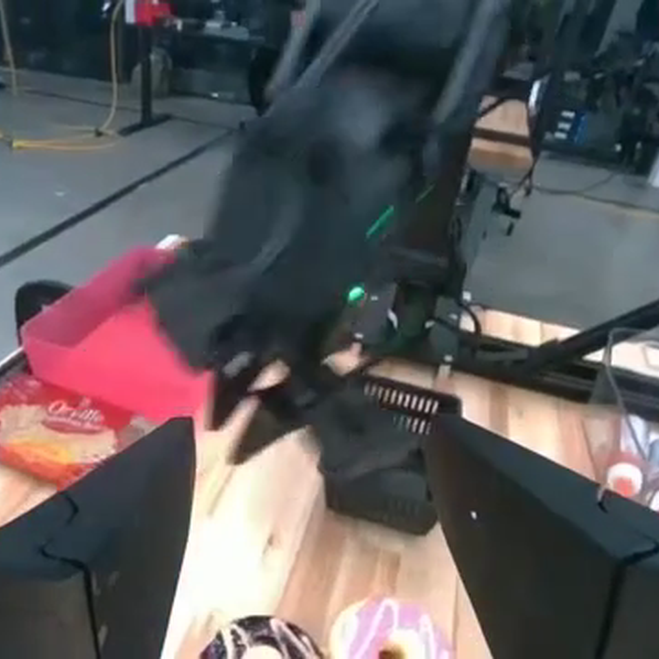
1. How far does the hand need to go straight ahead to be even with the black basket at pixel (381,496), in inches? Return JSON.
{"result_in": 12.1}
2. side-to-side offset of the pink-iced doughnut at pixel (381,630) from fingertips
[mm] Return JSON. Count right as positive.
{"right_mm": 66}
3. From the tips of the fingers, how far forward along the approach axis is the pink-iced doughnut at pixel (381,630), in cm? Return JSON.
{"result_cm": 20.5}
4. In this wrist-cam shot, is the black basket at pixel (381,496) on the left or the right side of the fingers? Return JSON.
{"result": "right"}
